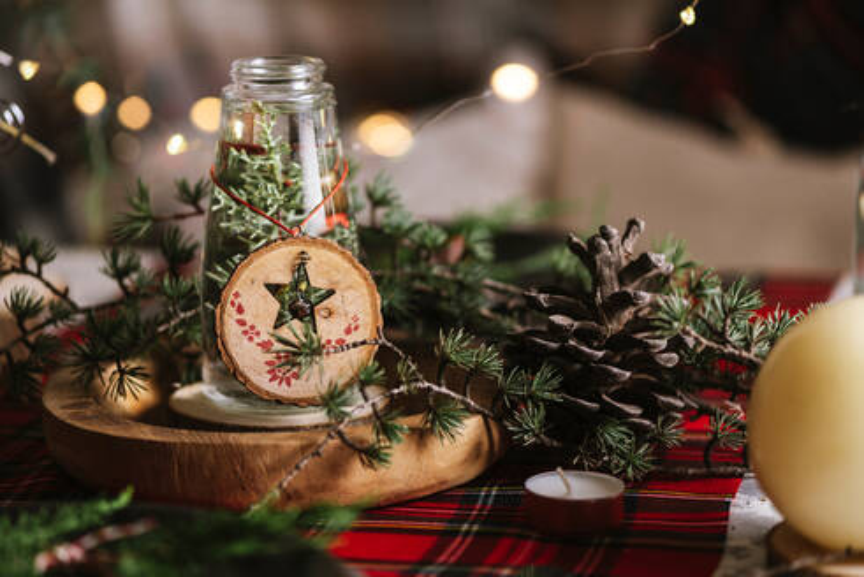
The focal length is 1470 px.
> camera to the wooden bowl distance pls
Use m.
0.555 metres.
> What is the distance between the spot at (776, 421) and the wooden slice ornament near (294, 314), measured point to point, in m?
0.201 metres.
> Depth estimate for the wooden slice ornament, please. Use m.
0.600 metres.
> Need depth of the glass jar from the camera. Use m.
0.613 metres.
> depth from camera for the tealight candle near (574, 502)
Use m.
0.543 metres.
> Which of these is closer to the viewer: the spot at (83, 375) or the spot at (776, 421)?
The spot at (776, 421).
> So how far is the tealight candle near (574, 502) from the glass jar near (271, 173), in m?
0.188 metres.
